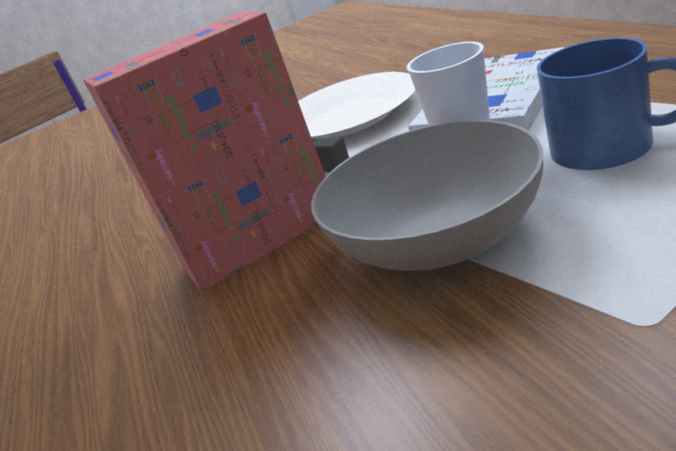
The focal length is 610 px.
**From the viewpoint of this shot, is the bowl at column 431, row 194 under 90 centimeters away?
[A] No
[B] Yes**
[B] Yes

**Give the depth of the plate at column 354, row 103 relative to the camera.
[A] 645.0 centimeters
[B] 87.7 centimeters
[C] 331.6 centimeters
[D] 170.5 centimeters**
[B] 87.7 centimeters

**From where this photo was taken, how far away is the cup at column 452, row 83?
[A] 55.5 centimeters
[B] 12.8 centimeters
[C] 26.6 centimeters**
[A] 55.5 centimeters

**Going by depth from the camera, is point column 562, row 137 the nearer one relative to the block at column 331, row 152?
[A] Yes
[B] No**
[A] Yes

